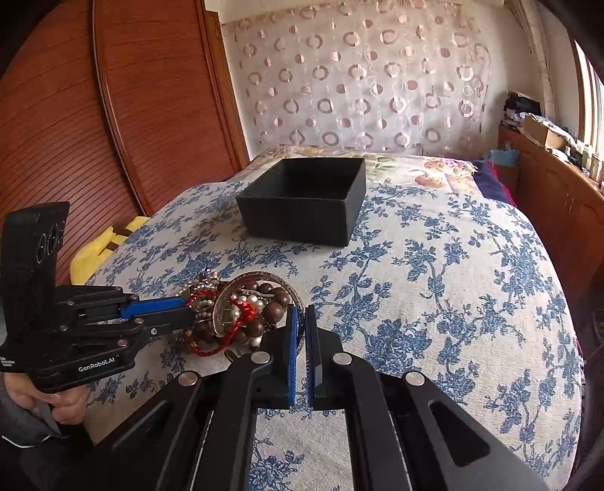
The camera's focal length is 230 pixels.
- Checking: how far is the spot at column 245, row 105 from my camera right now?
- Its depth is about 194.1 cm.
- Checking: how far is the spot at column 395, row 235 from my camera right now?
- Its depth is about 24.7 cm.
- Checking: how far is the spot at column 339, row 281 from my camera right now?
- Its depth is about 21.2 cm.
- Checking: how far is the spot at column 382, row 173 from my camera right now?
- Its depth is about 105.2 cm.
- Checking: how far is the spot at column 286, row 452 from my camera right now?
- Its depth is about 10.7 cm.
- Checking: how far is the spot at column 334, row 158 from my camera right now?
- Its depth is about 30.4 cm.
